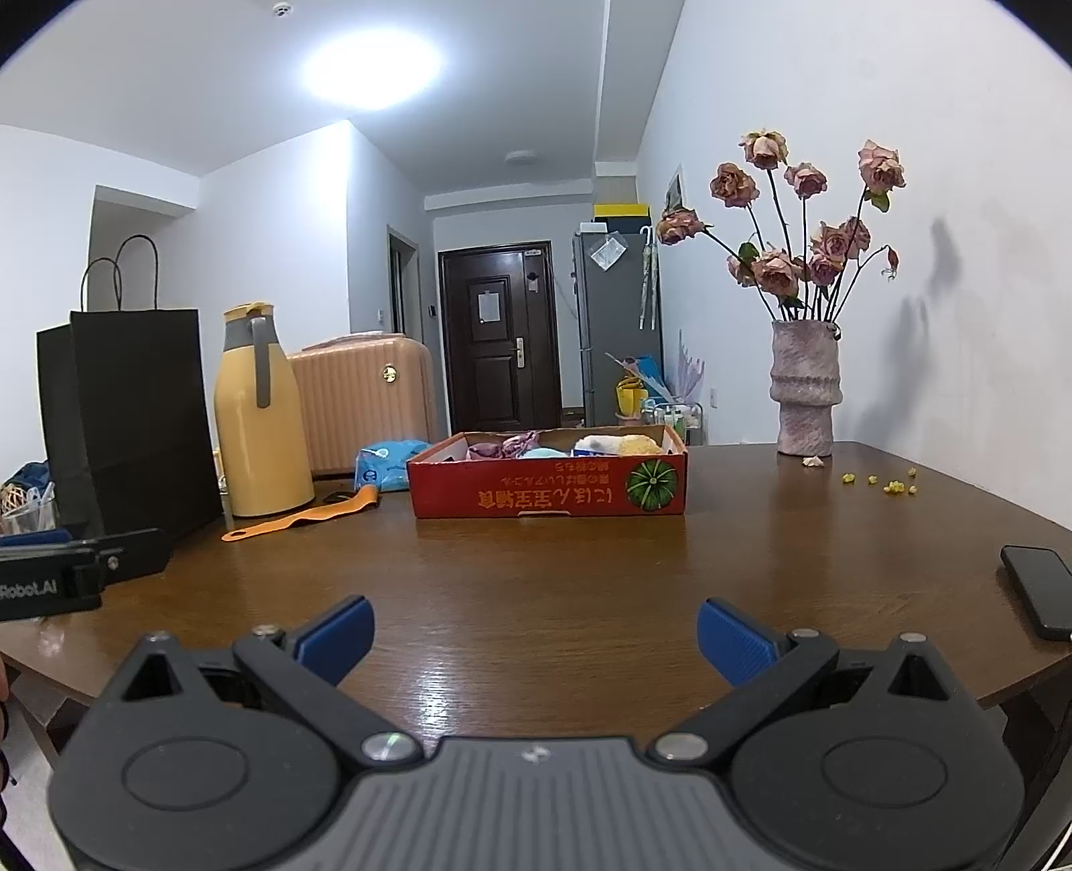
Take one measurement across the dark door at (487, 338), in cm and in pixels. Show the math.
Real size: about 115.8 cm
Edges: (445, 342), (556, 333)
Apparent size = sqrt((556 - 445)^2 + (342 - 333)^2) = 111 px
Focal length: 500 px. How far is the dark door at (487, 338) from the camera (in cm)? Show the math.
Distance = focal length * real size / apparent size = 500 * 115.8 / 111 = 521.6 cm
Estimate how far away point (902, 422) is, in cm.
75.0
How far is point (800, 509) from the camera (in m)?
0.528
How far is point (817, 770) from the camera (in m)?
0.046
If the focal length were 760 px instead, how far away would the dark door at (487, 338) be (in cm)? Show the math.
Distance = focal length * real size / apparent size = 760 * 115.8 / 111 = 792.9 cm
